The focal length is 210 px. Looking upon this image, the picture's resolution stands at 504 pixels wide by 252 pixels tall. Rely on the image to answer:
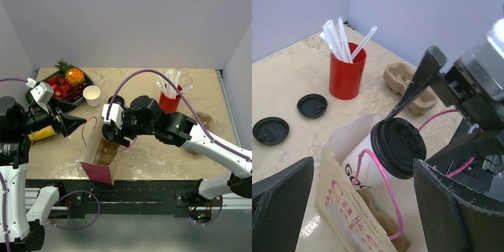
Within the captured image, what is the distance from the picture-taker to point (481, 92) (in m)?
0.19

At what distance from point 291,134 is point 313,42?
1.484 feet

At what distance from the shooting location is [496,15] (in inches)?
26.28

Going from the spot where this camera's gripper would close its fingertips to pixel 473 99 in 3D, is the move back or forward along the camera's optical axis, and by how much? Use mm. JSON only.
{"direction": "forward", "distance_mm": 56}

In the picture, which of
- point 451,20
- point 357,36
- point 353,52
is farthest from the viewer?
point 357,36

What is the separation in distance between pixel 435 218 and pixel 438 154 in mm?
178

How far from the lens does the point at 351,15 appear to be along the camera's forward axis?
3.238ft

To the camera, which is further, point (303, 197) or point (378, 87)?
point (378, 87)

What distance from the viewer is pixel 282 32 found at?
0.74 m

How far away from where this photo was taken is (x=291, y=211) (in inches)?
4.10

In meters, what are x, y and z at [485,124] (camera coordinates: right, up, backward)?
(0.111, 0.001, -0.213)

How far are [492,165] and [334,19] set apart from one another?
880mm

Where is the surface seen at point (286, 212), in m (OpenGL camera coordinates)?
(-0.045, -0.042, -0.097)

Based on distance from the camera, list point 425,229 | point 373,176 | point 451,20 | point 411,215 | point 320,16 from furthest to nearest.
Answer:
point 320,16 → point 451,20 → point 411,215 → point 373,176 → point 425,229

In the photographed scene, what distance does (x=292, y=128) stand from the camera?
1.926ft

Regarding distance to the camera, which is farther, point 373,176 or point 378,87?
point 378,87

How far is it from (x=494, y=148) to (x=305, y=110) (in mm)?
550

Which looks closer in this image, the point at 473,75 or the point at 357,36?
the point at 473,75

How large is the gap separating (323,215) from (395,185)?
0.662 feet

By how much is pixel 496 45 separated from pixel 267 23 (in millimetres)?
754

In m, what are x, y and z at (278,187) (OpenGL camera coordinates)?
(-0.044, -0.027, -0.089)

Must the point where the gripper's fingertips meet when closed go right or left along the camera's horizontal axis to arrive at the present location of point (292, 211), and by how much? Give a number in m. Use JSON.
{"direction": "left", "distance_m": 0.033}

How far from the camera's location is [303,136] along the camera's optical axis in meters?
0.58

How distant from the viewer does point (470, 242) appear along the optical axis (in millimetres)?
63

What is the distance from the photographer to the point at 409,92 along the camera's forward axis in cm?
24.3

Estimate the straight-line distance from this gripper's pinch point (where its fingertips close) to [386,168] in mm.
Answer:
113

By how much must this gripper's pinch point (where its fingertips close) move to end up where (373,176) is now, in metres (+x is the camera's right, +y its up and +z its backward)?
(0.004, -0.045, -0.141)
